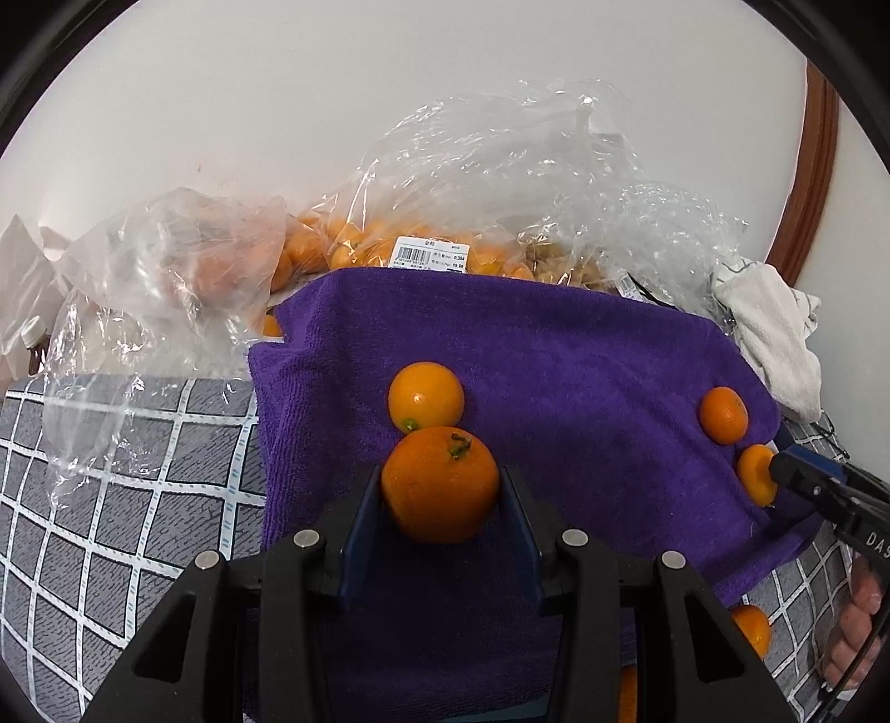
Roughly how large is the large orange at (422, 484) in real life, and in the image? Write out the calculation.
Actual size ≈ 3.8 cm
Edge pixels: (381, 484), (498, 484)
Size in pixels = 498 - 381 = 117 px
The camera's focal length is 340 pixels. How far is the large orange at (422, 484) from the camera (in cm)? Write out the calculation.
Distance = focal length * actual size / size in pixels = 340 * 3.8 / 117 = 11.0 cm
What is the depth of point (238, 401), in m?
0.152
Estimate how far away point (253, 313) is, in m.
0.172
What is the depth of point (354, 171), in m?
0.260
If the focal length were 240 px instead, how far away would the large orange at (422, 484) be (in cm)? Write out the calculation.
Distance = focal length * actual size / size in pixels = 240 * 3.8 / 117 = 7.8 cm
